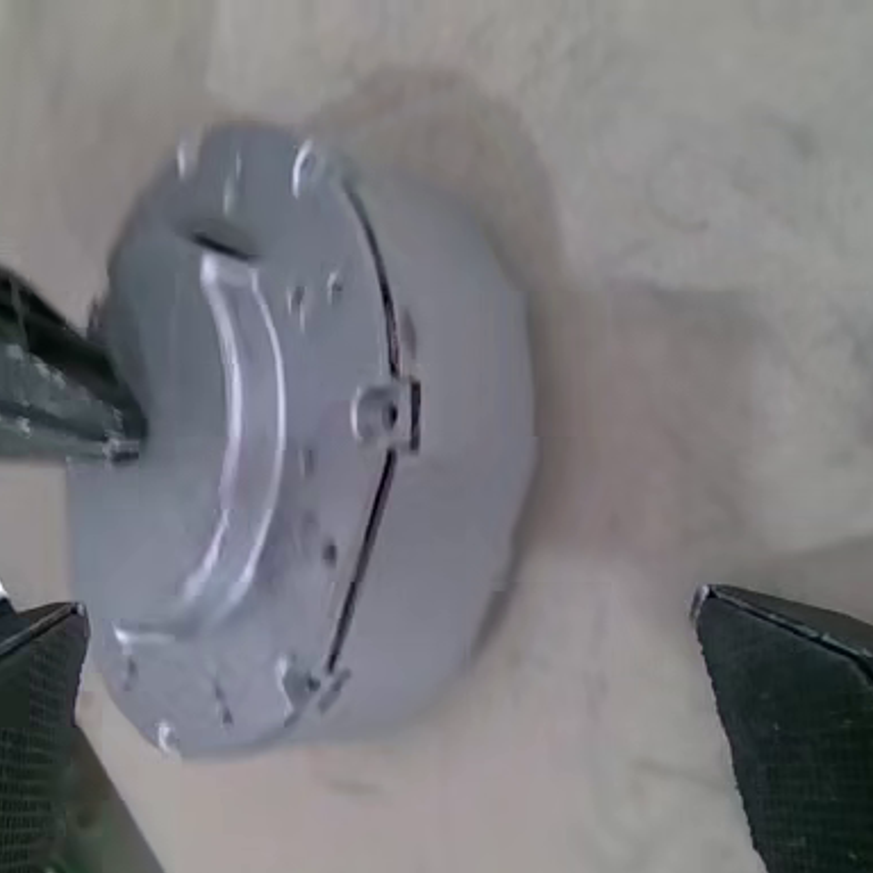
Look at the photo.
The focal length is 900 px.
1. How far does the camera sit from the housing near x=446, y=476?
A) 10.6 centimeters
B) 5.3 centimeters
A
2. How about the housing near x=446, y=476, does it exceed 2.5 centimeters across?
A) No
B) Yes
B
